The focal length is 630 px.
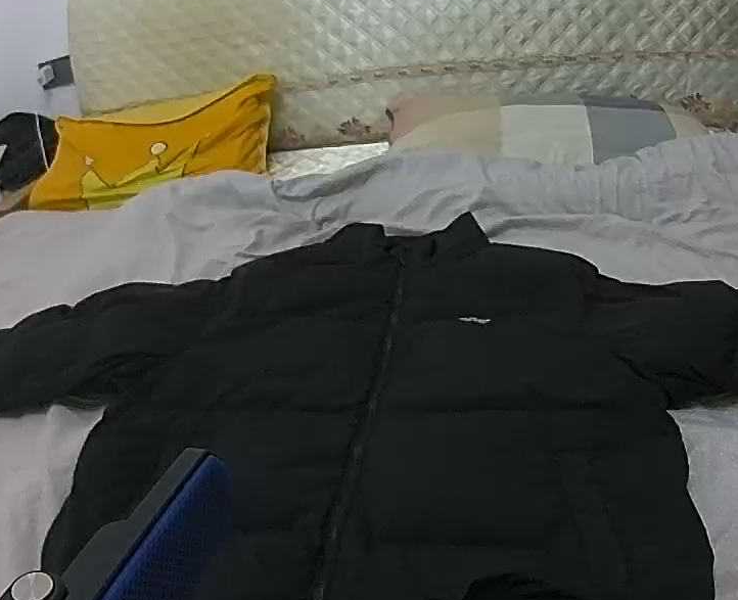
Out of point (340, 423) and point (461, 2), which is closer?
point (340, 423)

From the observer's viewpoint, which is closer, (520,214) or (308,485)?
(308,485)

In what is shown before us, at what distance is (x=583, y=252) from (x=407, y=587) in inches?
22.99

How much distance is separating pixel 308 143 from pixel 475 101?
451mm

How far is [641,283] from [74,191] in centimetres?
120.8

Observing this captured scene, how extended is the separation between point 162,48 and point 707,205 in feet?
4.29

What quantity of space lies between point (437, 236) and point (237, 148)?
26.64 inches

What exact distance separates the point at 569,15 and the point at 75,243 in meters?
1.14

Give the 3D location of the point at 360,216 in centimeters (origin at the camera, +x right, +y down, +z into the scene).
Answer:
(-1.5, -13.4, 100.4)

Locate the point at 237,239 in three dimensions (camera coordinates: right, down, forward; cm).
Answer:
(-20.8, -9.2, 97.2)

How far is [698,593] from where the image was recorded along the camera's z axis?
1.179ft

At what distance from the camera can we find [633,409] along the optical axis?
53.4cm

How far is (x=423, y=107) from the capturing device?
1.30 m

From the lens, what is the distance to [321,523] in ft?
1.51

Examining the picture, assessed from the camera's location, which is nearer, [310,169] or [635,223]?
[635,223]

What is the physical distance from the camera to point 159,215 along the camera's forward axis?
3.408ft

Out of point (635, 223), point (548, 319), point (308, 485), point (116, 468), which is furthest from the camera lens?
point (635, 223)

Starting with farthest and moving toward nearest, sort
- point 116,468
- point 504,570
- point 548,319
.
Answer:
point 548,319 > point 116,468 > point 504,570

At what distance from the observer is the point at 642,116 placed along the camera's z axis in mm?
1102

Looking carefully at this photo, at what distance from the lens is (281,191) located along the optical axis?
3.356ft

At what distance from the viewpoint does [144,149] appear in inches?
54.75

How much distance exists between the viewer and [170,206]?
1.05 metres

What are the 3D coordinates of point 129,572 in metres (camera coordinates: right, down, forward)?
(-0.037, 0.040, 0.082)
